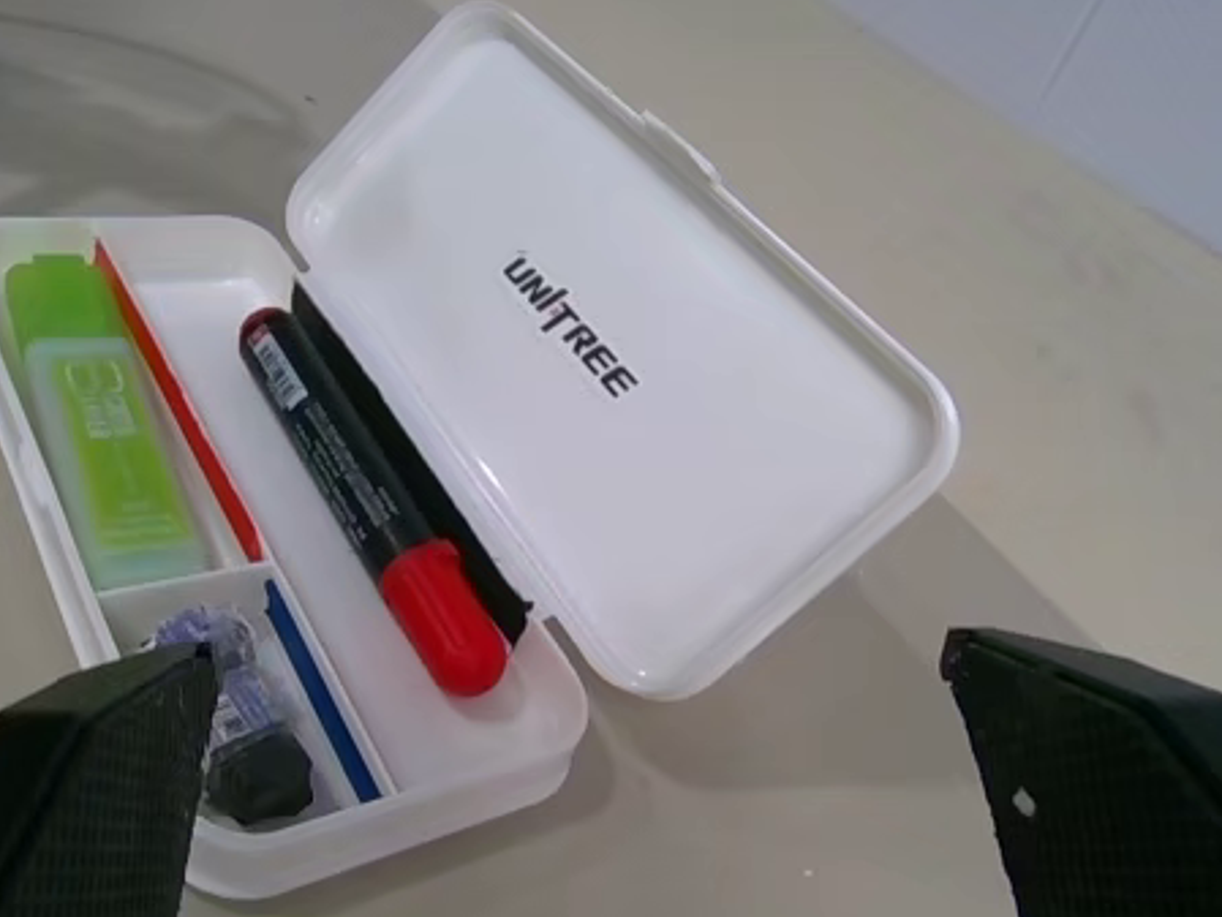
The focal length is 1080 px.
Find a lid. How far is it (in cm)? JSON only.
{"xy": [662, 420], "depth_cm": 23.8}
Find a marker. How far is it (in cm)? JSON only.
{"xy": [415, 564], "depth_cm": 23.4}
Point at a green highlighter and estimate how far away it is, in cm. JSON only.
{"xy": [99, 436], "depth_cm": 23.5}
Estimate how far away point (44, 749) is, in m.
0.072
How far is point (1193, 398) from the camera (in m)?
0.456
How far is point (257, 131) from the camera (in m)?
0.397
